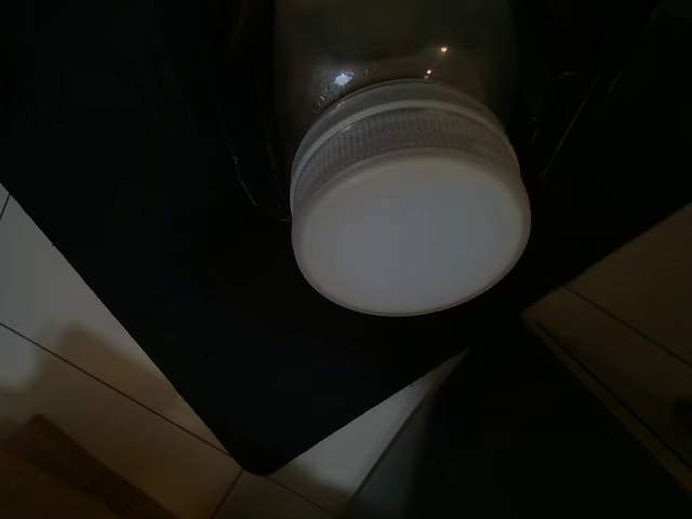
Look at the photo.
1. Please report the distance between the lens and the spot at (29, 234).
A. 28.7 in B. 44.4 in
A
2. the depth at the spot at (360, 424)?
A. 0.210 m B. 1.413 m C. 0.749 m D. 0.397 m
C
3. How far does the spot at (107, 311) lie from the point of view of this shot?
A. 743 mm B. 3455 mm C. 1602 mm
A
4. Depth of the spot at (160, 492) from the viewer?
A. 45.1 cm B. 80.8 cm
B
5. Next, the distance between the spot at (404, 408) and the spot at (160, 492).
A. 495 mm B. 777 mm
A
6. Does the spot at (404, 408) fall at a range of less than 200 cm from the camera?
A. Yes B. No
A
